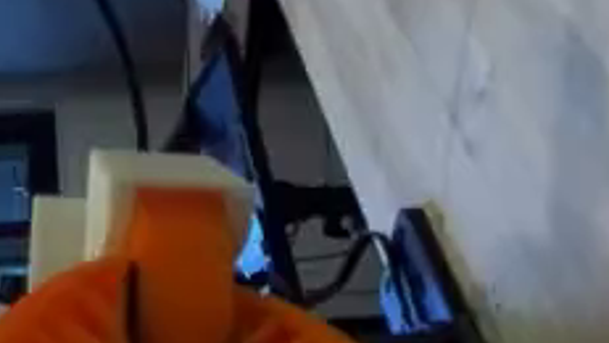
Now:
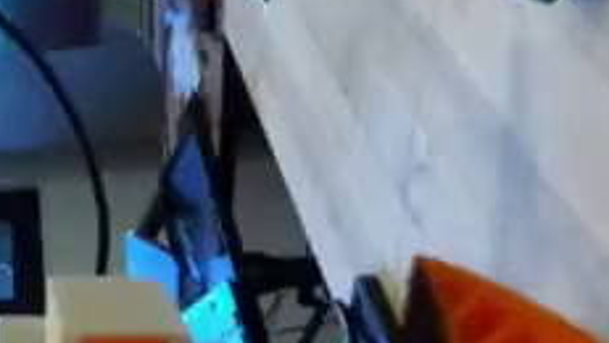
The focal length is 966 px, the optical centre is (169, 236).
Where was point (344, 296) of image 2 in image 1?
[384, 229]
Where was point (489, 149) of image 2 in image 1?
[564, 73]
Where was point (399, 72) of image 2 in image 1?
out of view
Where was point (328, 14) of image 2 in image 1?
out of view
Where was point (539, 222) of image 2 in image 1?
out of view
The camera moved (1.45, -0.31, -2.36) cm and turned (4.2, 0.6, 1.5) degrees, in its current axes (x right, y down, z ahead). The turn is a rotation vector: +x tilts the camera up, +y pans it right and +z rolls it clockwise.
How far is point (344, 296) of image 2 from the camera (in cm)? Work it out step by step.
Same point in image 1: (384, 229)
Lens distortion: small
Corrected for the turn = (384, 229) rotated by (-4.2, -0.6, -1.5) degrees = (374, 294)
Parallax in x = 374 - 344 = 30 px
Pixels from centre = 374 - 169 = 205 px
Depth = (focal length × move right - pixels from centre × move ahead) / parallax = (966 × 1.45 - 205 × (-2.36)) / 30 = (1400.7 - (-483.8)) / 30 = 1884.5 / 30 = 62.8 cm
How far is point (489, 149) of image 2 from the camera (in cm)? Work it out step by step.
Same point in image 1: (564, 73)
Lens distortion: small
Corrected for the turn = (564, 73) rotated by (-4.2, -0.6, -1.5) degrees = (545, 136)
Parallax in x = 545 - 489 = 56 px
Pixels from centre = 545 - 169 = 376 px
Depth = (focal length × move right - pixels from centre × move ahead) / parallax = (966 × 1.45 - 376 × (-2.36)) / 56 = (1400.7 - (-887.36)) / 56 = 2288.06 / 56 = 40.9 cm
